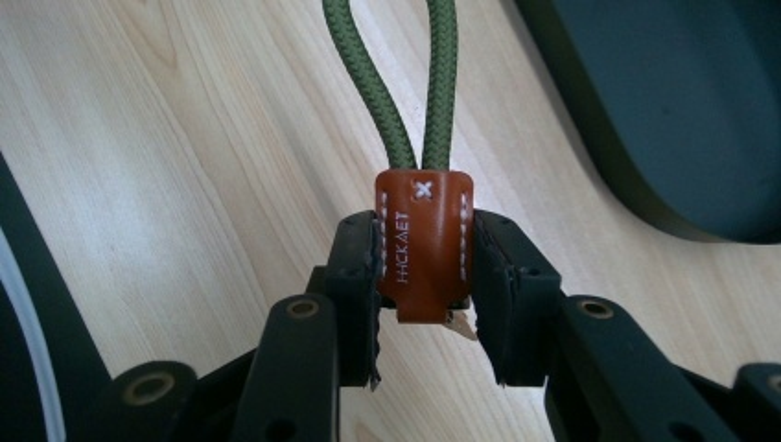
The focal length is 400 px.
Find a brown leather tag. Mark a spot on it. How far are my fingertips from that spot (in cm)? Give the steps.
Where the fingertips would meet: at (421, 244), depth ≈ 11.2 cm
Brown leather tag: at (424, 197), depth ≈ 8.9 cm
Ahead = object depth − fingertip depth = 8.9 − 11.2 = -2.3 cm
Right of the fingertips ≈ -0.1 cm
Down from the fingertips ≈ -1.2 cm
Distance = √(ahead² + right² + down²) = √((-2.3)² + (-0.1)² + (-1.2)²) = 2.6 cm
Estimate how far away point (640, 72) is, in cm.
22.2
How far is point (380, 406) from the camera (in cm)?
20.8
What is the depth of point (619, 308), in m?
0.07
